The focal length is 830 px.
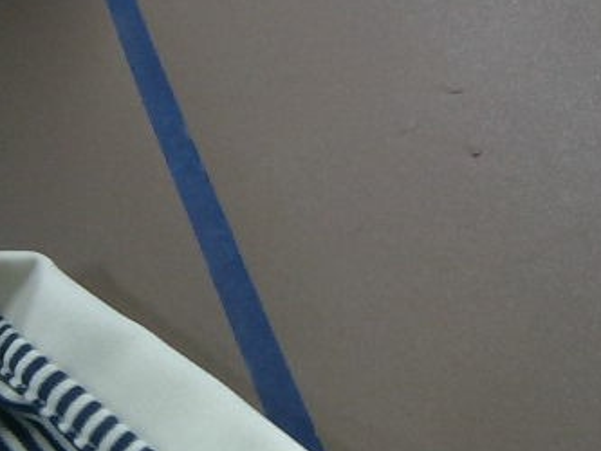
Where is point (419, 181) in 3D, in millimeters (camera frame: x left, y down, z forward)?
(-32, -12, 223)

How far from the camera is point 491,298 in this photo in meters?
0.203

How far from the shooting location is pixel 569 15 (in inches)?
9.01

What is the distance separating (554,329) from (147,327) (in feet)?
0.356

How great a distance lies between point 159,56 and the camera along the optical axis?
0.272 metres

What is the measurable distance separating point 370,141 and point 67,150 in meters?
0.099

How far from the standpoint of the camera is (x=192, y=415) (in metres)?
0.202

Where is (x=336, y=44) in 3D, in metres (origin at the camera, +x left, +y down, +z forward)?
(-0.011, -0.055, 0.251)

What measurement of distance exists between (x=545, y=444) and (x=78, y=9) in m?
0.210

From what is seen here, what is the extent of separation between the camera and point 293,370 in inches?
8.38

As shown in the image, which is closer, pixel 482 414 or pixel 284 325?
pixel 482 414

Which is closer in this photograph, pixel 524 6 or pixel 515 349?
pixel 515 349

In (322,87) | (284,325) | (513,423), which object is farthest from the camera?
(322,87)

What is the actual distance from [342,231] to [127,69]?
0.098 metres

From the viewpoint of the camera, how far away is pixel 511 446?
7.40 inches

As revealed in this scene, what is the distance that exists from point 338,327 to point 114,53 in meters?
0.127

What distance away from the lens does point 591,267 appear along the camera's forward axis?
198 mm

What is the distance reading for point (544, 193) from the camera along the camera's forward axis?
0.210 metres

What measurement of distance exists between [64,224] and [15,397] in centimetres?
5.7

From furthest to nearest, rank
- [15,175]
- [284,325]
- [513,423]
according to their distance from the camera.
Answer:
[15,175], [284,325], [513,423]

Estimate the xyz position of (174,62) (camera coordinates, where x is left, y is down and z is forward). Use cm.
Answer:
(4.0, -5.2, 26.9)

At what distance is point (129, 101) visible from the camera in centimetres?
26.8
